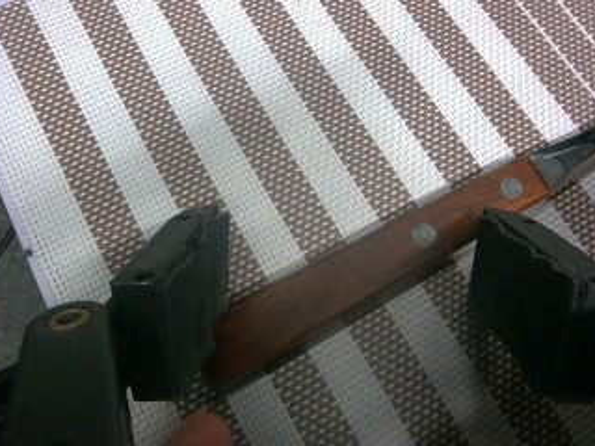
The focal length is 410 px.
The brown riveted wooden handle located at 383,259 sits deeper in the scene than the spot at 153,277, by 26 millimetres.
The camera's distance to the striped placemat located at 309,112 comes out to 117 millimetres.
Measured from the camera, the farther of the spot at 536,90 and the spot at 489,183 is the spot at 536,90.
